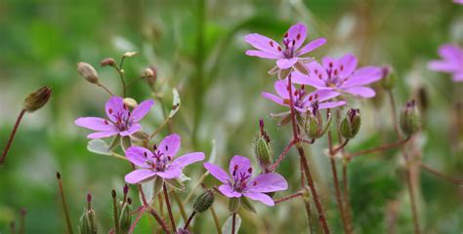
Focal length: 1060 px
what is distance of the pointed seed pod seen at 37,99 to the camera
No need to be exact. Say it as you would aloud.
sixteen centimetres
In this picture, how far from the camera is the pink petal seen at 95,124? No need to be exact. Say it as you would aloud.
sixteen centimetres
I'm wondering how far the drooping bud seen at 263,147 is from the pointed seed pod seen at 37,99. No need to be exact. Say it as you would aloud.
four centimetres
